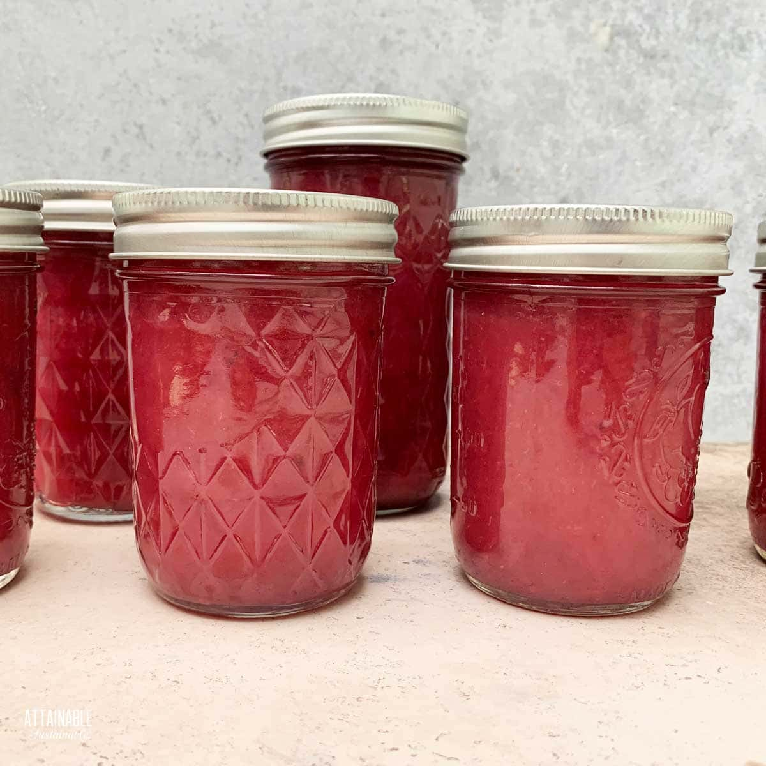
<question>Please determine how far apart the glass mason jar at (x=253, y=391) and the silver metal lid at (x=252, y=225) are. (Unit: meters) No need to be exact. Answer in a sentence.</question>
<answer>Going straight from the glass mason jar at (x=253, y=391) to the silver metal lid at (x=252, y=225) covers 0.04m.</answer>
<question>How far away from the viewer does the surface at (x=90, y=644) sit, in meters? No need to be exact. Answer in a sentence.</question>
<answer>From the viewpoint of this photo, the surface at (x=90, y=644) is 0.32m away.</answer>
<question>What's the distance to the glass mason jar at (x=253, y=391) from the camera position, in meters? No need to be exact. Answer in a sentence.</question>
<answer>Along the camera's viewing axis, the glass mason jar at (x=253, y=391) is 0.32m out.</answer>
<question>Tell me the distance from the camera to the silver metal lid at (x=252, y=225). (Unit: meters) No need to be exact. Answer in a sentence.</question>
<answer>The depth of the silver metal lid at (x=252, y=225) is 0.31m.</answer>
